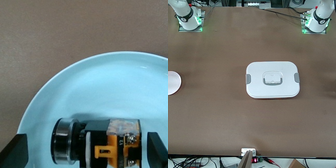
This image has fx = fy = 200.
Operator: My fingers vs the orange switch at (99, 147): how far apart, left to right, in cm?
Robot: Right 0.9 cm.
